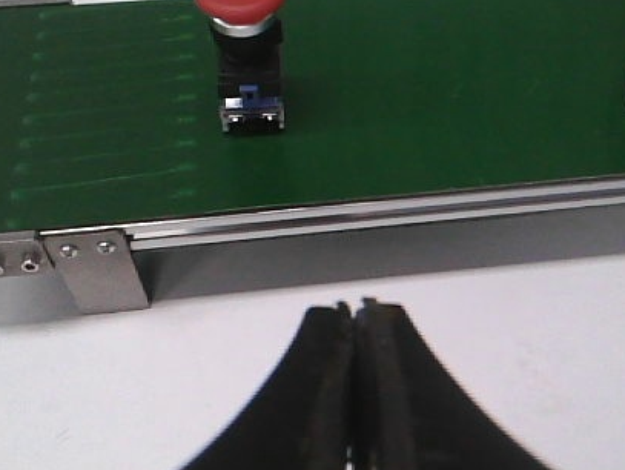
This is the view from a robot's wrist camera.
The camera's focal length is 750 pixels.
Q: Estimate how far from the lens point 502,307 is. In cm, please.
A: Estimated at 38.1 cm.
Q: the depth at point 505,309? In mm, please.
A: That's 380 mm.
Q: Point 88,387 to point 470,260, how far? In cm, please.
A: ~19.8 cm
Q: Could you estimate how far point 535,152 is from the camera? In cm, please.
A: That's 34.4 cm.
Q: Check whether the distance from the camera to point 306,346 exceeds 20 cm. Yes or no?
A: no
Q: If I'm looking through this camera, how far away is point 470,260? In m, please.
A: Point 470,260 sits about 0.397 m away.
